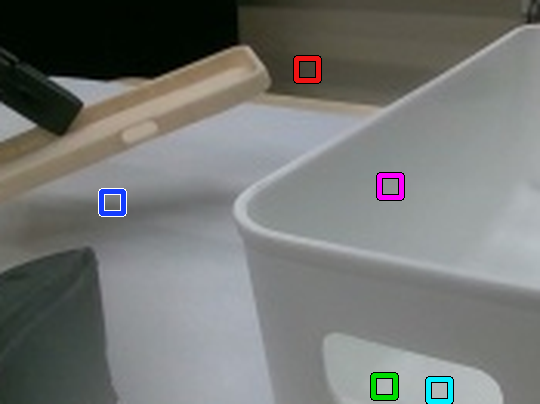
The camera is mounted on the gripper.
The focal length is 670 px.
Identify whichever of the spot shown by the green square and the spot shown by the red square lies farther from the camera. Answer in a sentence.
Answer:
Looking at the spot shown by the green square and the spot shown by the red square, the one further back is the spot shown by the red square.
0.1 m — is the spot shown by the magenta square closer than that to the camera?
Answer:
no
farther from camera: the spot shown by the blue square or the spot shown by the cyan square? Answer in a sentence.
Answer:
When the spot shown by the blue square and the spot shown by the cyan square are compared by camera distance, the farther is the spot shown by the blue square.
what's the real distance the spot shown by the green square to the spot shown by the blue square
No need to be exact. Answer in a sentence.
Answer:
The actual distance between the spot shown by the green square and the spot shown by the blue square is close to 0.24 m.
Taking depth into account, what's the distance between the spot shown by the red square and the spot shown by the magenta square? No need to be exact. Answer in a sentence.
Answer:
Going straight from the spot shown by the red square to the spot shown by the magenta square covers 1.66 m.
